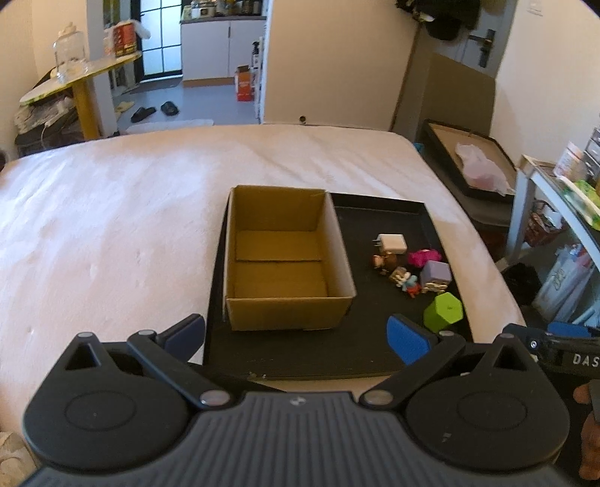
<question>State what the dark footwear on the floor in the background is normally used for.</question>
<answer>It is worn on the feet to protect them and keep them comfortable while walking around.</answer>
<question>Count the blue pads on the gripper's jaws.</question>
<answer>Two blue pads</answer>
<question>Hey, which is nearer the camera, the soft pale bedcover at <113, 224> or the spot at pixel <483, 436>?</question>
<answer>the spot at pixel <483, 436></answer>
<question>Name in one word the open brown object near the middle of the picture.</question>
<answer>Box</answer>
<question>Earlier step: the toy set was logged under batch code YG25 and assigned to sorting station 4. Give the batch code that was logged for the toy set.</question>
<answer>YG25</answer>
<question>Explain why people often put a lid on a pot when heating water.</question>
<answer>A lid traps heat and steam, so the water boils sooner and uses less energy.</answer>
